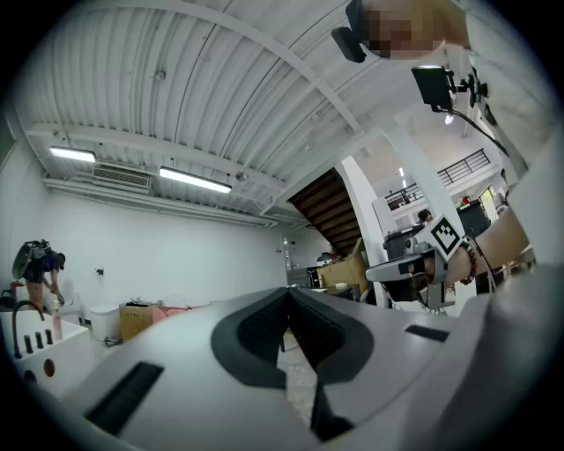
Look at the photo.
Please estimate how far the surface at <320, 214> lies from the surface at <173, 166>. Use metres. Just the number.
3.27
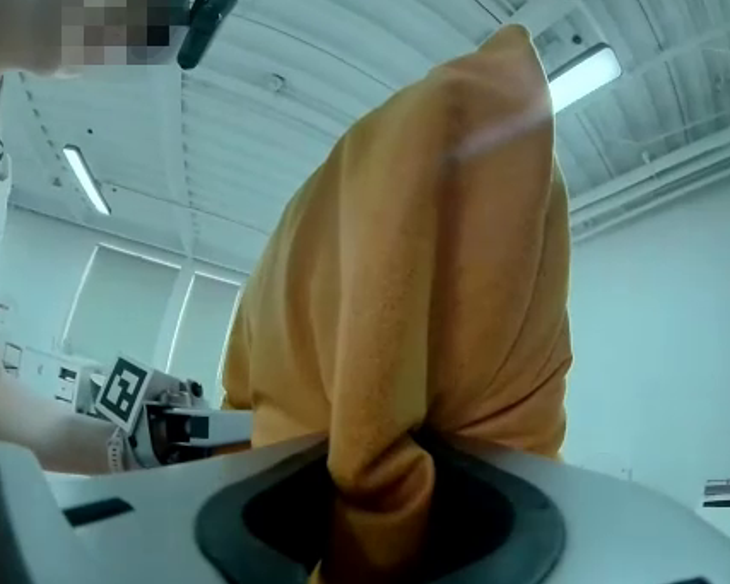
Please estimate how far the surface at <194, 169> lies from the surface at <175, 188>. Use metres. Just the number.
0.36
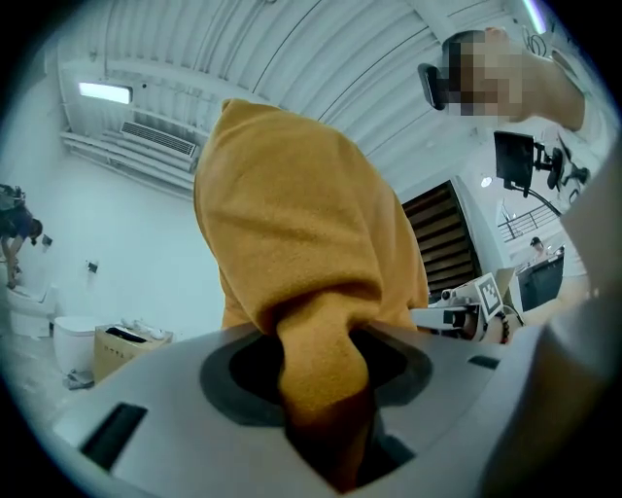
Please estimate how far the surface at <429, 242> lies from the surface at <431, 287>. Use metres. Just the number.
1.12
